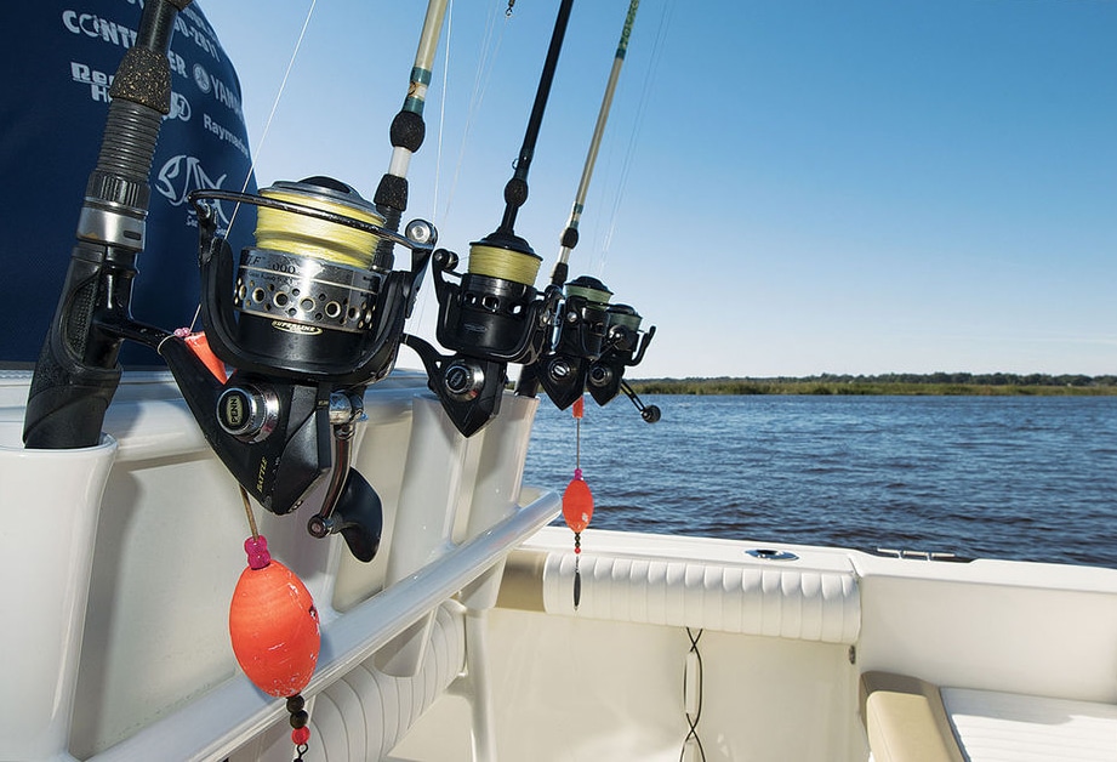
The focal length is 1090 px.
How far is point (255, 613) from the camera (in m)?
0.461
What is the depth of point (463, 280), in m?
0.781
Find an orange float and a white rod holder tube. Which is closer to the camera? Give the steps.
Orange float: at (273, 625), depth ≈ 46.0 cm
White rod holder tube: at (423, 518), depth ≈ 77.9 cm
Depths: 46.0 < 77.9
Closer: orange float
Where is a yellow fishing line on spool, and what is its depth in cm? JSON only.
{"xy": [315, 229], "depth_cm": 49.3}
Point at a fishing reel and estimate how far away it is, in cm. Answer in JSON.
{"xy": [297, 345], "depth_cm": 48.3}
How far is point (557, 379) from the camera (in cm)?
98.2
